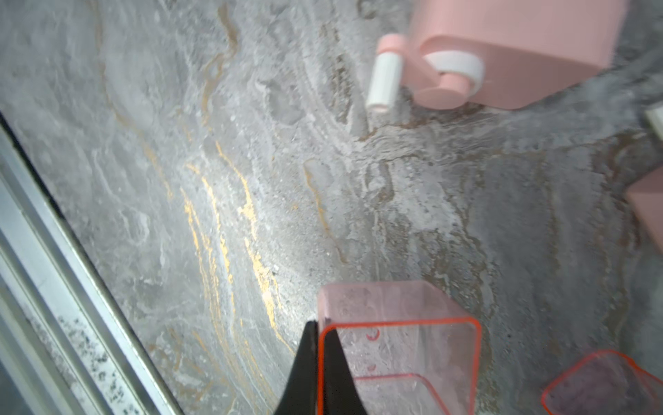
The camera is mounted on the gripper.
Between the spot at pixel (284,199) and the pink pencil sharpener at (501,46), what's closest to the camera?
the pink pencil sharpener at (501,46)
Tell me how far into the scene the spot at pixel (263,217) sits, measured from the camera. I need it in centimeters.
15.6 cm
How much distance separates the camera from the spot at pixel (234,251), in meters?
0.158 m
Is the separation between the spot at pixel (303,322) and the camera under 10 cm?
no
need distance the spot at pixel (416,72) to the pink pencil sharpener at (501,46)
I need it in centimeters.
3.7 cm
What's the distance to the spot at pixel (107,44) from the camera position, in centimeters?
15.6 cm
